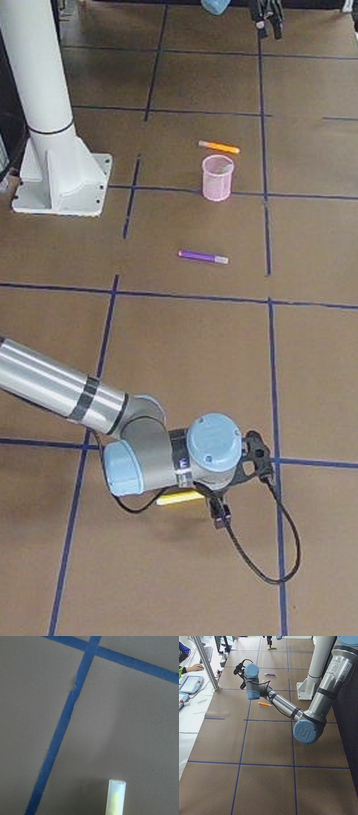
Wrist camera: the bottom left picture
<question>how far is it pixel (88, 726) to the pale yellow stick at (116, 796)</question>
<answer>Just about 7.0 centimeters.</answer>
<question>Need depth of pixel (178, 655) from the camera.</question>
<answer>Maybe 16.2 centimeters.</answer>
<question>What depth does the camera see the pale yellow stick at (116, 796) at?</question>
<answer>The depth is 15.7 centimeters.</answer>
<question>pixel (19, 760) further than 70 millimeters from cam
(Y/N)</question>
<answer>Y</answer>
